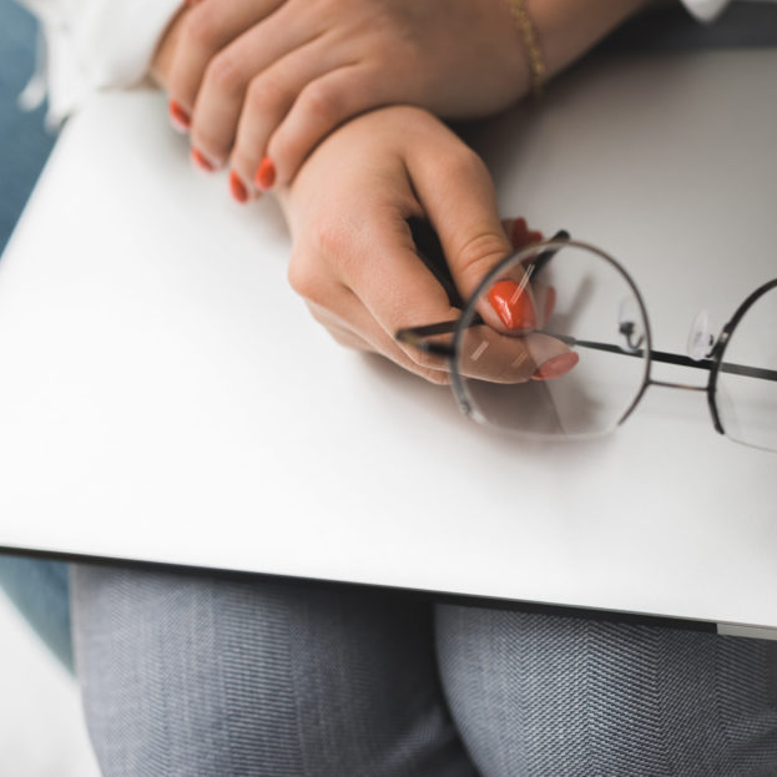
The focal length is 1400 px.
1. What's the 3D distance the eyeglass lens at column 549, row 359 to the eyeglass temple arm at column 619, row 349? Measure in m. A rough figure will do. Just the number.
0.02
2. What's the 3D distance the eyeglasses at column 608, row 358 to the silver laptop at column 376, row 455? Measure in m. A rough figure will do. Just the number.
0.07
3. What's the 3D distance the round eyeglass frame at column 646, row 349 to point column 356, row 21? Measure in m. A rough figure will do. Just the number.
0.16
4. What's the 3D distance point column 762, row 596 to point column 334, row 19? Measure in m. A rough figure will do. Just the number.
0.23
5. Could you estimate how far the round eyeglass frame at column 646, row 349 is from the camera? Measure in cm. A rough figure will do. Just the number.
40
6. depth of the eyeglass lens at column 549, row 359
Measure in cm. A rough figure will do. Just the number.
41
